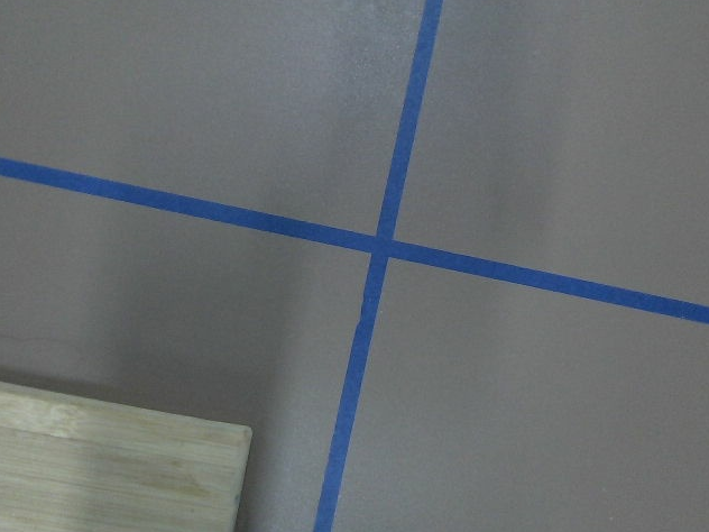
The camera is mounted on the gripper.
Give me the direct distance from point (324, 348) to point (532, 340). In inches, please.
4.9 in
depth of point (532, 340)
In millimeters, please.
312 mm
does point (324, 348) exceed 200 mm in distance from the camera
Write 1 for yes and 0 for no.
1
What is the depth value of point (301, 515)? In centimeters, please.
30.3 cm
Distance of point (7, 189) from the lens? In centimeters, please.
29.6 cm
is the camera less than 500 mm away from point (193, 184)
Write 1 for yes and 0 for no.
1
